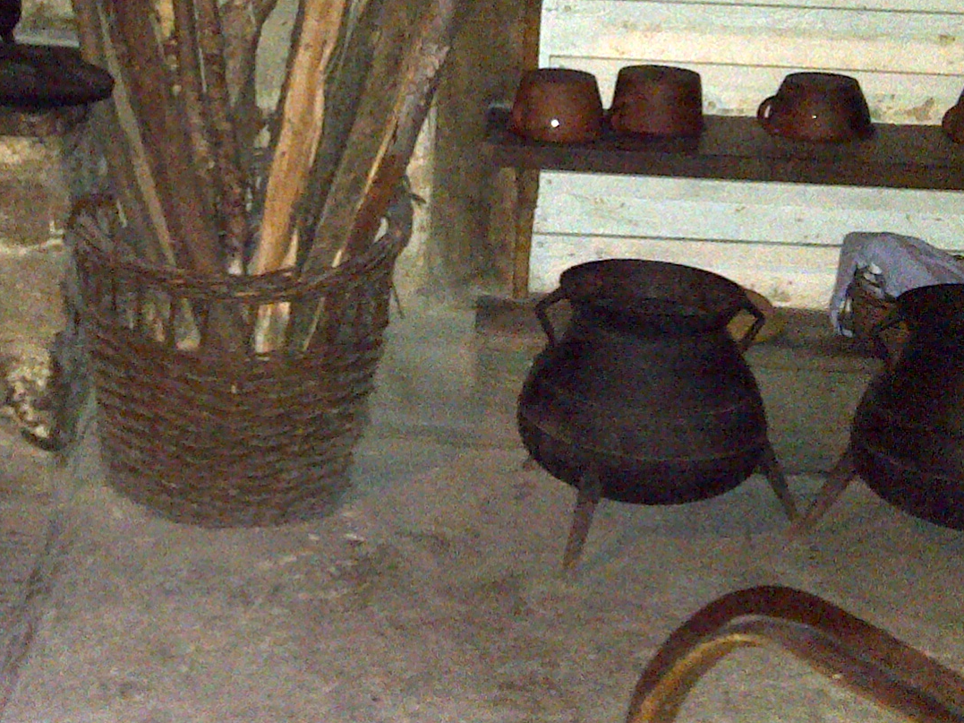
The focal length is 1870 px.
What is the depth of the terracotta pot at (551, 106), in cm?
393.2
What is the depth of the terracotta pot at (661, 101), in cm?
397.9
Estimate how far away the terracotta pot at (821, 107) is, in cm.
398.6
